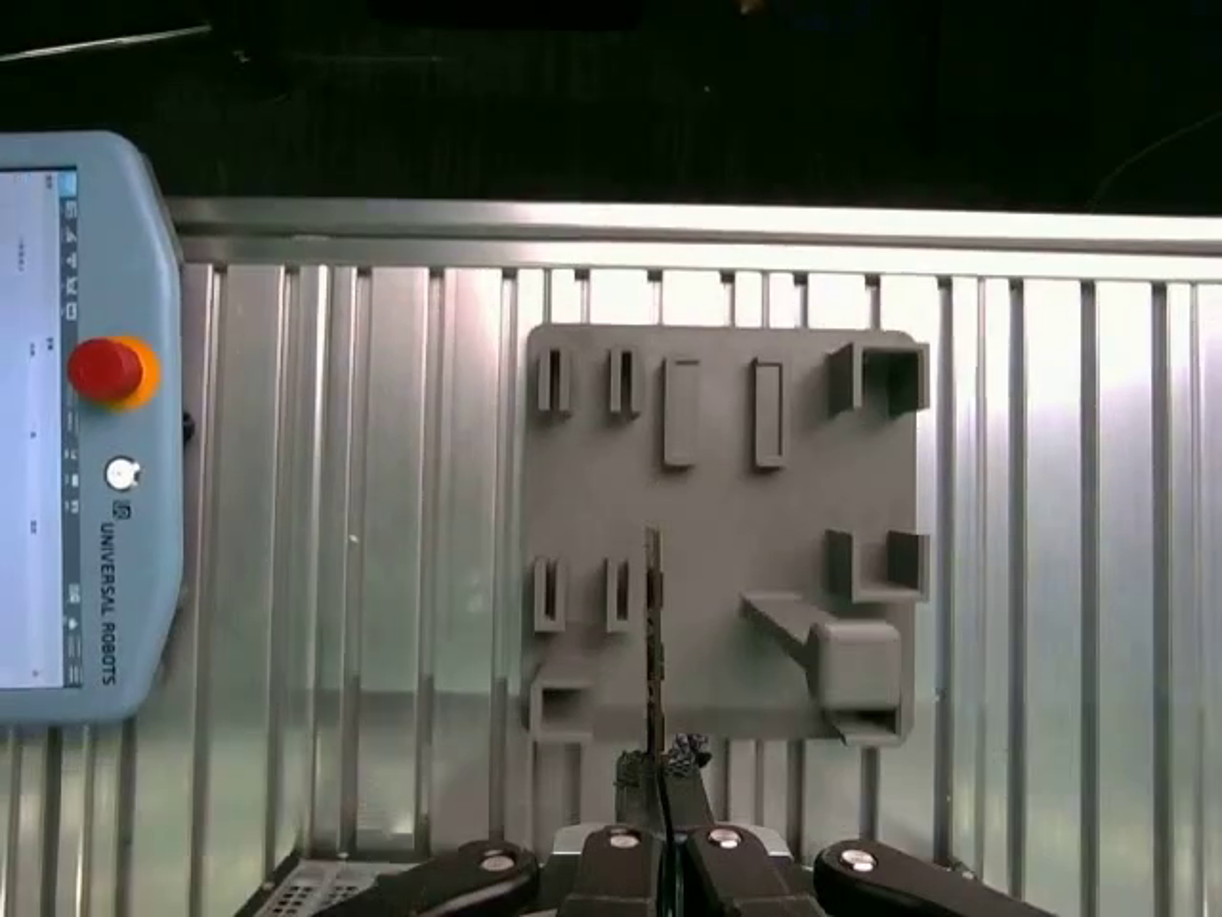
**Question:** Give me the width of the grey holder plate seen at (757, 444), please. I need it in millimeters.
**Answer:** 199 mm

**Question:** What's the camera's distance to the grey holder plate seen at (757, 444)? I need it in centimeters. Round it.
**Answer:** 39 cm

